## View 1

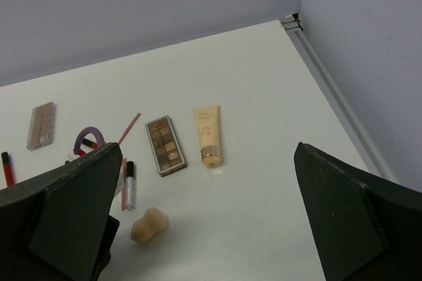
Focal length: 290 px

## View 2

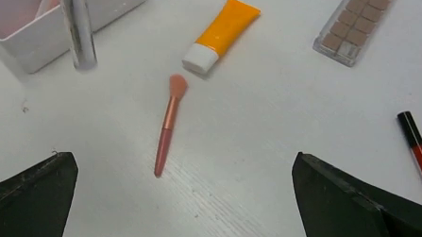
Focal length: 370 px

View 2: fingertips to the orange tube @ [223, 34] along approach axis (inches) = 11
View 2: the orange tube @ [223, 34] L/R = right
